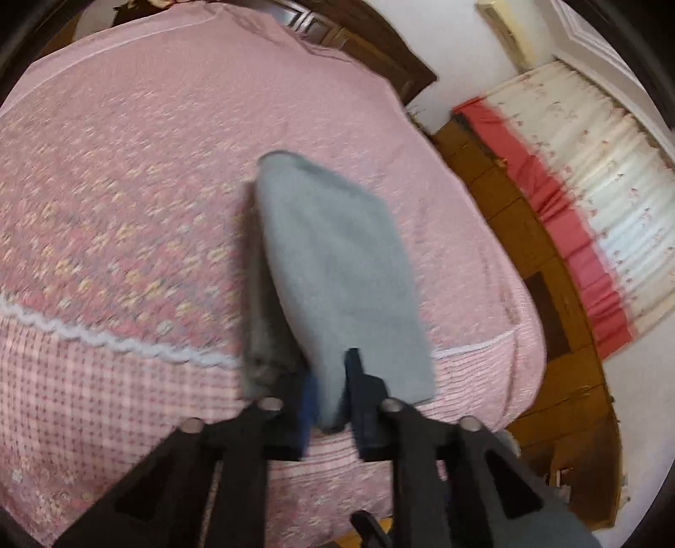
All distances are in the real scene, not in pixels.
Can you estimate how far the spot at (299,379) is from the spot at (214,428)? Tell me briefly.
=> roughly 1.6 inches
Which sits in front relative to the camera, the spot at (260,125) or the spot at (493,286)? Answer in a sentence.
=> That would be the spot at (260,125).
What's the z-distance of the spot at (214,428) from the camera? Answer in a sentence.
=> It's roughly 2.7 inches from the lens.
